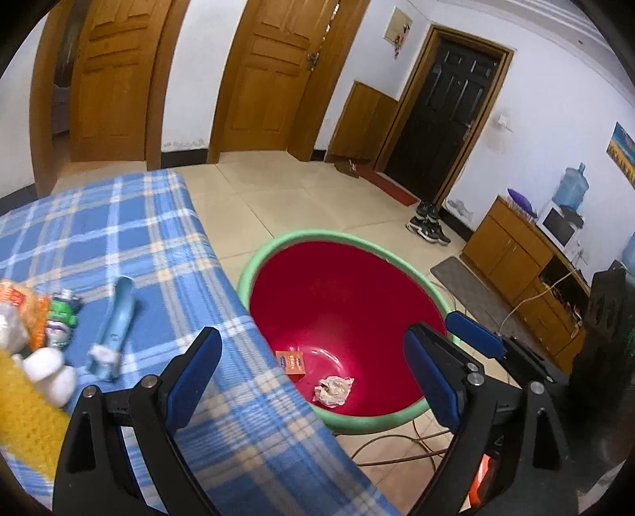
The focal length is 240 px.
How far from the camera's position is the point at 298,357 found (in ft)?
1.292

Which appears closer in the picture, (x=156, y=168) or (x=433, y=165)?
(x=156, y=168)

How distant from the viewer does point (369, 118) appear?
2139mm

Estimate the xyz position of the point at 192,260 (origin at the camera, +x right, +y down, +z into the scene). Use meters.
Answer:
(-0.108, -0.002, 0.197)

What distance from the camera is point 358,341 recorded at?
413 mm

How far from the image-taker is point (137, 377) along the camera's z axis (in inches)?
4.40

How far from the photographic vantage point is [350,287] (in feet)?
1.204

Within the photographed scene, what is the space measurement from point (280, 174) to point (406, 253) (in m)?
1.078

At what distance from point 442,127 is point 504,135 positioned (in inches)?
28.23

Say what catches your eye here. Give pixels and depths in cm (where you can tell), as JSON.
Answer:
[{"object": "blue plaid cloth", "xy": [131, 222], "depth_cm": 20.4}, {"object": "wooden cabinet", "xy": [516, 254], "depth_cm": 124.2}, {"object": "green wrapper", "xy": [64, 312]}, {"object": "orange box", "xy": [291, 362], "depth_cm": 38.2}, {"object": "orange packet", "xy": [28, 314]}, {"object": "light blue tube", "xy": [113, 330], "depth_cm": 12.4}]

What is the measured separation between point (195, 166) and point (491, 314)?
225.8cm

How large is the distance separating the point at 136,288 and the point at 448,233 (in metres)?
2.274

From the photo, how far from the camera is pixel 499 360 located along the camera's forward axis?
13.9 cm

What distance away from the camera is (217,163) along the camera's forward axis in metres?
1.613

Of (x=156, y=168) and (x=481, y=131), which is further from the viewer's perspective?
(x=481, y=131)

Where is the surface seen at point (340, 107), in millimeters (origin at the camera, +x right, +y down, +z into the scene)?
(235, -1413, 1903)

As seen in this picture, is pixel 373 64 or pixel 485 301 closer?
pixel 485 301

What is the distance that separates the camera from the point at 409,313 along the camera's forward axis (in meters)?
0.318
